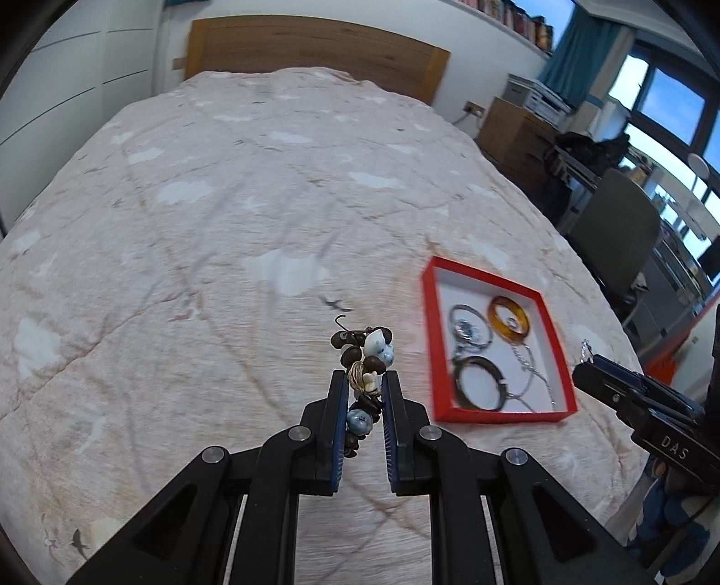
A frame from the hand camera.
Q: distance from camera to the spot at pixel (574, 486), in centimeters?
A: 20.0 cm
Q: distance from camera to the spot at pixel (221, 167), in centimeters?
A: 45.1 cm
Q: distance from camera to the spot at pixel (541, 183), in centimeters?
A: 154.3 cm
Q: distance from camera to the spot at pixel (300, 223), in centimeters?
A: 38.5 cm
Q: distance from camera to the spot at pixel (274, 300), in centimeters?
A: 28.9 cm
